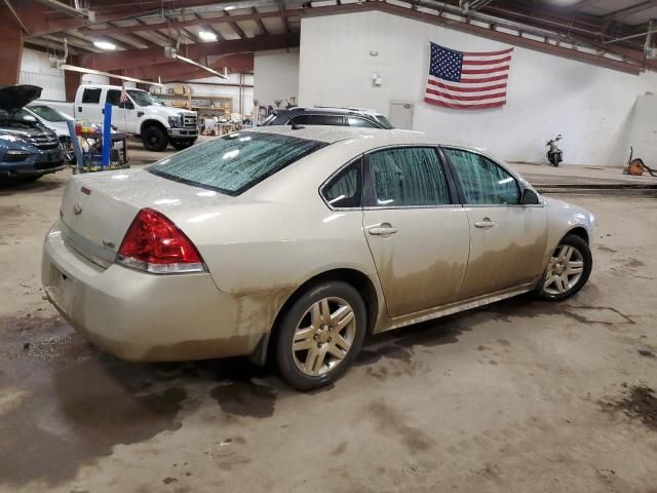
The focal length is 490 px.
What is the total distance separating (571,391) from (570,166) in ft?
57.5

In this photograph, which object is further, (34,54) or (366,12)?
(34,54)

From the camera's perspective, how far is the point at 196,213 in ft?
7.29

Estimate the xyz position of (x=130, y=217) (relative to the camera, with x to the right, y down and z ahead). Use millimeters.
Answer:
(-903, -134, 2217)

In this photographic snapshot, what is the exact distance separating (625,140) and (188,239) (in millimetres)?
21328

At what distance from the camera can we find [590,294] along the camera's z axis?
458 centimetres

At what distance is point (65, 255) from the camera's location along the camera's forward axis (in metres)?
2.52

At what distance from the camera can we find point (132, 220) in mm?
2197

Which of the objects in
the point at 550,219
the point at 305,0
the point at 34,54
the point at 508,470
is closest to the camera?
the point at 508,470

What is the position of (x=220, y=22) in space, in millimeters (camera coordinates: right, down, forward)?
(-3882, -8041, 17391)

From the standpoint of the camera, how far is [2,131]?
7.37 meters

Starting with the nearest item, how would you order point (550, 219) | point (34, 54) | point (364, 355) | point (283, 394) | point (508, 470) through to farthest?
point (508, 470), point (283, 394), point (364, 355), point (550, 219), point (34, 54)

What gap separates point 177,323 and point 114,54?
25287 millimetres

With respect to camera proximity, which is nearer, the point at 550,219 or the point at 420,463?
the point at 420,463

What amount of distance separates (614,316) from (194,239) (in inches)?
143

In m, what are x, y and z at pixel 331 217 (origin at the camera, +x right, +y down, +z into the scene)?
(0.01, -0.15, 2.53)

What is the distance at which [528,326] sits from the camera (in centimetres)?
376

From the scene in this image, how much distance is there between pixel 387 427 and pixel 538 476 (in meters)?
0.70

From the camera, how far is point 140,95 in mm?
15438

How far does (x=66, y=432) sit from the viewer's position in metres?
2.21

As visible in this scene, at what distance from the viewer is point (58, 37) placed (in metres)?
20.1

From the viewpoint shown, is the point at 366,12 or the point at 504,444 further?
the point at 366,12

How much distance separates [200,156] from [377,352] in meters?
1.72
